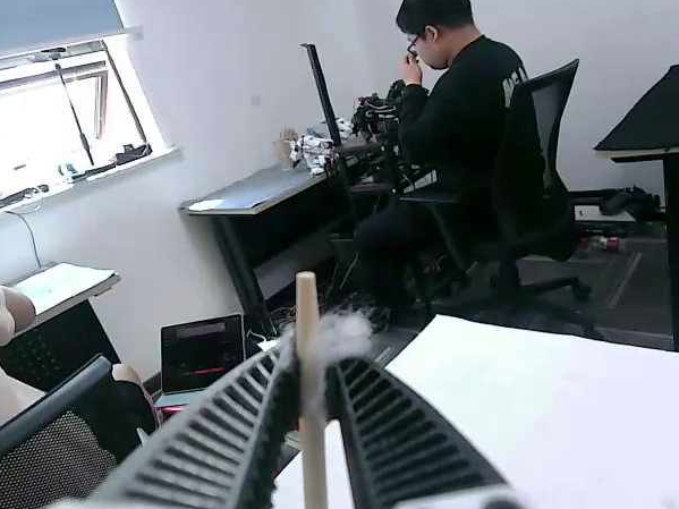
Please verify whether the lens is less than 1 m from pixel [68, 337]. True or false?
False.
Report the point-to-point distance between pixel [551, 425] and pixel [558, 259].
About 1.26 m.
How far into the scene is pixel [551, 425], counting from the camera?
About 0.55 m.
